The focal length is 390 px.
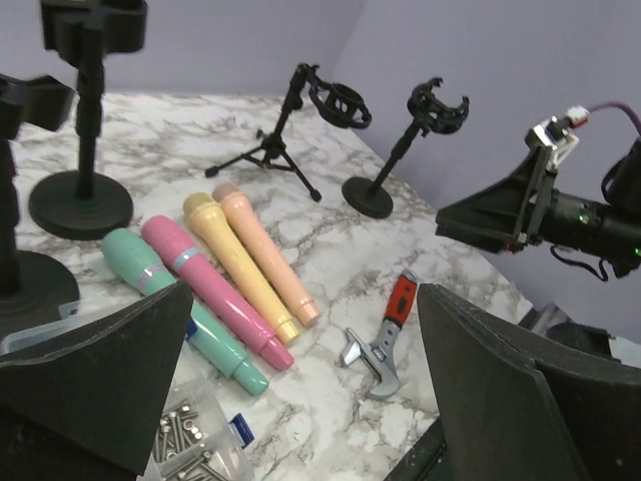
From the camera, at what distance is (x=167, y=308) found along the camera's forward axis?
0.420 ft

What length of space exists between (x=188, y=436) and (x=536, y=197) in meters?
0.41

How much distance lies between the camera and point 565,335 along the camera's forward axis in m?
0.51

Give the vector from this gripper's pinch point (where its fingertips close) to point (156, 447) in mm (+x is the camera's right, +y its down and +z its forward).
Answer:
(-136, 154, 182)

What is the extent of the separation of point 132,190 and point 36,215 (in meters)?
0.12

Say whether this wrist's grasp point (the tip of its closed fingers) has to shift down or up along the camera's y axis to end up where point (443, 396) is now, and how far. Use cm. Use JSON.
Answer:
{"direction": "down", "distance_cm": 2.8}

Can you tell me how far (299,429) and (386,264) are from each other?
32.8cm

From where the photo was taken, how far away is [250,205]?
56.0 cm

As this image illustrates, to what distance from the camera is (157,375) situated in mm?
119

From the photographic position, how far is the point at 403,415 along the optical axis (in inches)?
18.57

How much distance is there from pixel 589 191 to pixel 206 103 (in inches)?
29.19

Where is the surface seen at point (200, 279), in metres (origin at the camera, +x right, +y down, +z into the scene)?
(-0.138, 0.038, 0.443)

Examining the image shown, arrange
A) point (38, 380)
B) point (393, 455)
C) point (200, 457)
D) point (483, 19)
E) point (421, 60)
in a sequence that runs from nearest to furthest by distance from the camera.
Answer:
point (38, 380), point (200, 457), point (393, 455), point (483, 19), point (421, 60)

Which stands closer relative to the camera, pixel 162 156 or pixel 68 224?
pixel 68 224

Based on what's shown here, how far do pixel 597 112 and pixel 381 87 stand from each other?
0.45 metres

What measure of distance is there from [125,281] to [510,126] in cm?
73.5

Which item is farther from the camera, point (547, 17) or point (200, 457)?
point (547, 17)

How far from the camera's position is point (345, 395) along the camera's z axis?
45.7 centimetres

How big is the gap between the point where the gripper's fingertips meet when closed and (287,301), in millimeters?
353

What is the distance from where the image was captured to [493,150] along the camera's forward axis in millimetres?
805

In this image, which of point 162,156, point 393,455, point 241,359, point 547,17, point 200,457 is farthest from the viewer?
point 547,17

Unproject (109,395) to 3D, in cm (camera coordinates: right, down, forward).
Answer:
(-5.1, 3.6, 9.2)

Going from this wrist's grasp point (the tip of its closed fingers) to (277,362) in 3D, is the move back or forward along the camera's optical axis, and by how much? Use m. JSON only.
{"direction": "forward", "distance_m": 0.278}

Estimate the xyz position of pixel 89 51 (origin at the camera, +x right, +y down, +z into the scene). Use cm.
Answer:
(-19.7, -16.3, 32.7)

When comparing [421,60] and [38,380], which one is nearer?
[38,380]

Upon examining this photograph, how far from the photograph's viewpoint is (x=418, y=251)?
734mm

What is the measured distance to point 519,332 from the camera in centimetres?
9.5
